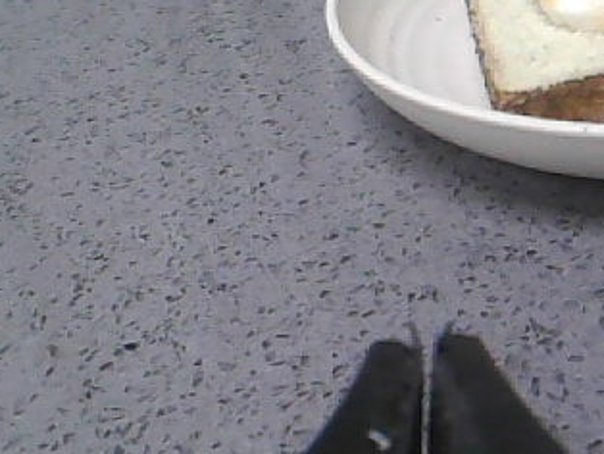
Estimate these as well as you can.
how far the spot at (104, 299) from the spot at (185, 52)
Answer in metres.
Best guess: 0.129 metres.
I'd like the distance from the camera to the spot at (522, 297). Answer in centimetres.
Looks like 19.1 centimetres.
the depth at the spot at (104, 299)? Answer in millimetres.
I'd say 228 millimetres.
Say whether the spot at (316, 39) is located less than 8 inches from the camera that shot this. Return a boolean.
False
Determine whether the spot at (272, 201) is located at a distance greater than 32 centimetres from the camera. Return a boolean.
False
